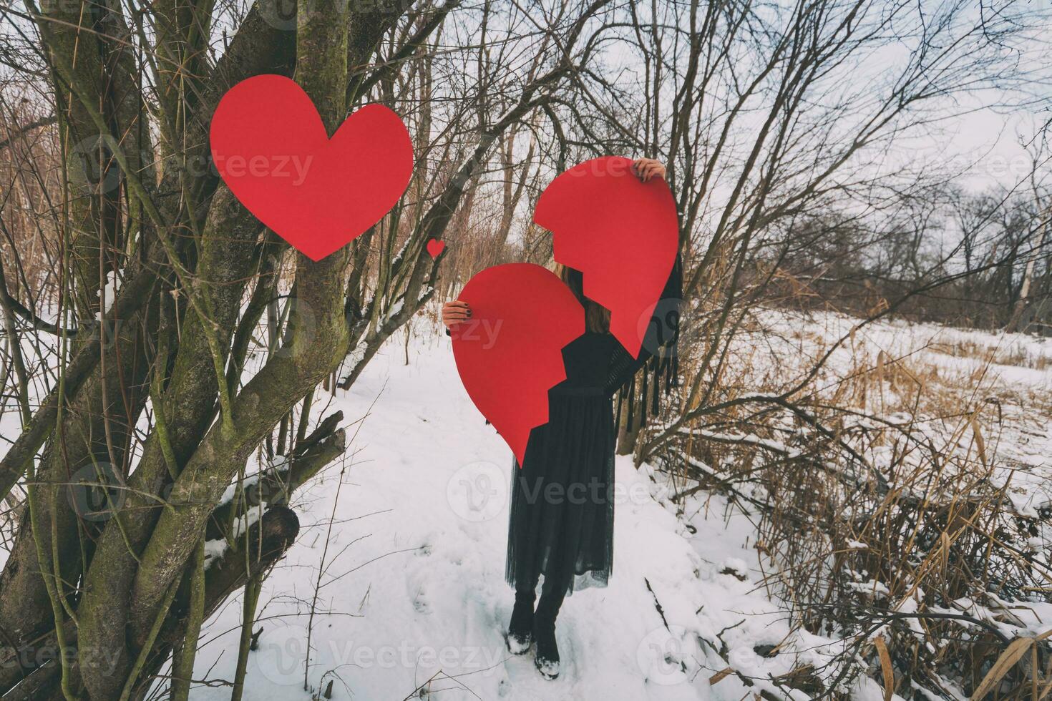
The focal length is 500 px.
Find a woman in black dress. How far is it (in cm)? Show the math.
Pixel: (577, 461)
Edge pixels: (526, 651), (657, 163)
Apparent size = √((657 − 526)² + (651 − 163)²) = 505 px
Real size ≈ 171.0 cm
Distance from the camera = focal length × real size / apparent size = 500 × 171.0 / 505 = 169.3 cm
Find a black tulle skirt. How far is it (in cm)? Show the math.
Pixel: (566, 495)
Edge pixels: (553, 581), (581, 390)
Apparent size = √((581 − 553)² + (581 − 390)²) = 193 px
Real size ≈ 66.0 cm
Distance from the camera = focal length × real size / apparent size = 500 × 66.0 / 193 = 171.0 cm
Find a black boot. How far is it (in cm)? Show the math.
Pixel: (547, 629)
Edge pixels: (545, 678), (550, 581)
Apparent size = √((550 − 545)² + (678 − 581)²) = 97 px
Real size ≈ 34.6 cm
Distance from the camera = focal length × real size / apparent size = 500 × 34.6 / 97 = 178.4 cm
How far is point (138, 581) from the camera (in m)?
1.13
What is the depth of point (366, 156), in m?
0.89
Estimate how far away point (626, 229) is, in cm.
106.2
